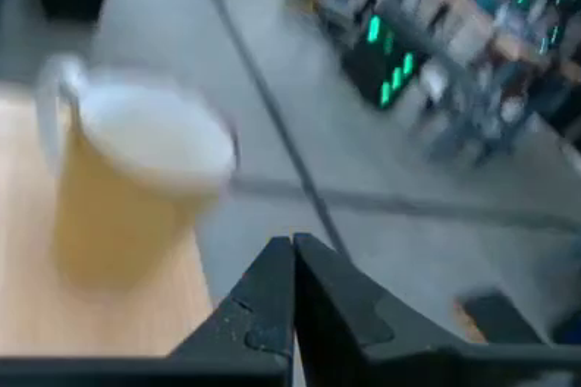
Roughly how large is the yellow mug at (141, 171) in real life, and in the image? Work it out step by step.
Physical size: about 12.4 cm
Opposite edges: (131, 73), (152, 270)
Apparent size = sqrt((152 - 131)^2 + (270 - 73)^2) = 198 px
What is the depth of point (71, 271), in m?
0.307
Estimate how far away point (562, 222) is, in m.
3.355
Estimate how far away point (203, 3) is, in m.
3.203
